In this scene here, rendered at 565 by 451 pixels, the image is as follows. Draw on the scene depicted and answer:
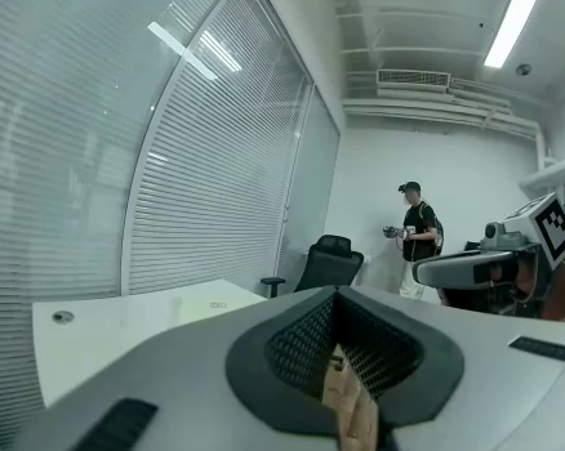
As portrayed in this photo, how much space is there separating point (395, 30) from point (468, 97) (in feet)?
4.084

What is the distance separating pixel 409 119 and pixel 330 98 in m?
1.304

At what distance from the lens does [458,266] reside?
0.150 m

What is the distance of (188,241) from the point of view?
87.7 centimetres

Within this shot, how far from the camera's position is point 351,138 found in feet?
7.877

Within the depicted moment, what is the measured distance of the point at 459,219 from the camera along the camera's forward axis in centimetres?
179.6

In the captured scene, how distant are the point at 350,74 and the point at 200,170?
7.980 feet

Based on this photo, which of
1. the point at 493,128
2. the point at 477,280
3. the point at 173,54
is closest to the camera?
the point at 477,280

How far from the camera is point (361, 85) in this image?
2.121 m

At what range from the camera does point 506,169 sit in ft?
4.768

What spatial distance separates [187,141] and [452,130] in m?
3.025

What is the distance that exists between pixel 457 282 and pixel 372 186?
2384 millimetres

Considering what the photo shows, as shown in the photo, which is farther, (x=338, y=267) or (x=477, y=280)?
(x=338, y=267)

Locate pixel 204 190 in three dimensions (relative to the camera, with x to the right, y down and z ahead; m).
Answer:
(-0.361, -0.154, 0.892)

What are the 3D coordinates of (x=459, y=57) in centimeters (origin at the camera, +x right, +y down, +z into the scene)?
(199.2, -196.3, 113.8)

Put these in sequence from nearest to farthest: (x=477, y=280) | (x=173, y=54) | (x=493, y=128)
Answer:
1. (x=477, y=280)
2. (x=173, y=54)
3. (x=493, y=128)

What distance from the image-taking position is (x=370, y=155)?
228.1cm

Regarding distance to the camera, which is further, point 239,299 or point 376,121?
point 376,121

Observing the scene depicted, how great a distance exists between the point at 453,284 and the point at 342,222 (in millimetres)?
2318

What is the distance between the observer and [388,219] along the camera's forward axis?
2.170 meters

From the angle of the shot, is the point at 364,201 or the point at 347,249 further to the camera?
the point at 364,201

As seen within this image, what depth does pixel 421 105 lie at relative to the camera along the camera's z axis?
1.632 metres

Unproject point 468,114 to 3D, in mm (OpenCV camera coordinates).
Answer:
(2215, -1317, 1420)
